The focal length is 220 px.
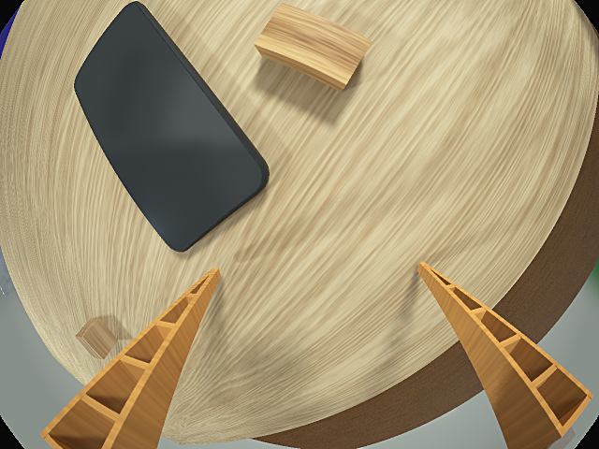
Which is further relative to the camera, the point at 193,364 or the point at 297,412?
the point at 297,412

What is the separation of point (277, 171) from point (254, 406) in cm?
26.5

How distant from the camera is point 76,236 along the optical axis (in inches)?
4.77

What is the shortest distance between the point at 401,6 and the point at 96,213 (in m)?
0.224

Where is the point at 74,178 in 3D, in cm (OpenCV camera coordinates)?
(-16.9, -3.5, 10.2)

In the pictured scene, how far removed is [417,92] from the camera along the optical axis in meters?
0.078

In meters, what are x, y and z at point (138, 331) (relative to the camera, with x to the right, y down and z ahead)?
(-0.156, 0.104, 0.157)

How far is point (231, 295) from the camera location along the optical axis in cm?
12.6

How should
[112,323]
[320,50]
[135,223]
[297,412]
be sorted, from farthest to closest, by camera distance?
[297,412], [112,323], [135,223], [320,50]

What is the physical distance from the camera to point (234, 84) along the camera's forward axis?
0.082m

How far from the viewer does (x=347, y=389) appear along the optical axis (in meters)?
0.168

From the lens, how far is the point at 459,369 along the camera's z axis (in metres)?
1.611

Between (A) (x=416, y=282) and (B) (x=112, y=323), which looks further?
(B) (x=112, y=323)

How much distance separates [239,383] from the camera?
0.173 metres

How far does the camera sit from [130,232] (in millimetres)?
114

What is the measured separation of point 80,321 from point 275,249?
1.086 ft

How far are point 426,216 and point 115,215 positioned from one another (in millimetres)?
187
